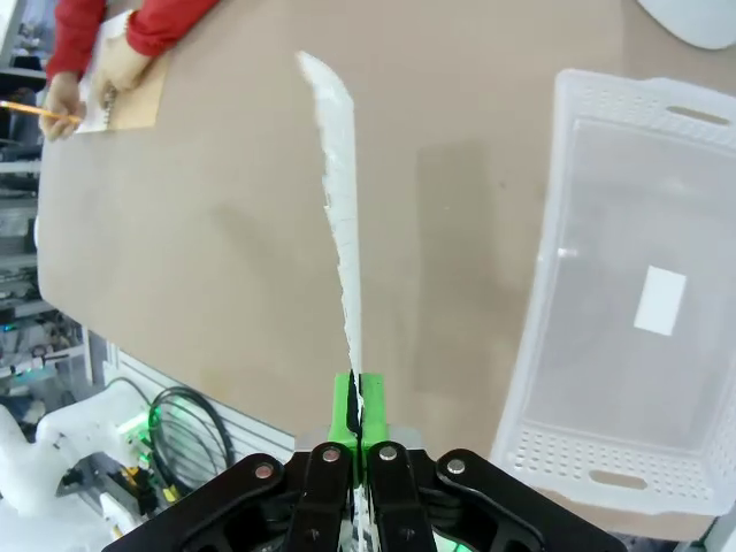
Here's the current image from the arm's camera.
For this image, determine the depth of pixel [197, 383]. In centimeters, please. 51.1 cm or so.
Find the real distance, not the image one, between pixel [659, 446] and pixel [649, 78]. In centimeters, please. Close to 31.2 cm.
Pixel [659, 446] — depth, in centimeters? Roughly 28.6 cm from the viewpoint.
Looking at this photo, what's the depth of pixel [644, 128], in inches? Its depth is about 10.2 in.
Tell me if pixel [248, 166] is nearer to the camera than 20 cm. no
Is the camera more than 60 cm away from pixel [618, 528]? no
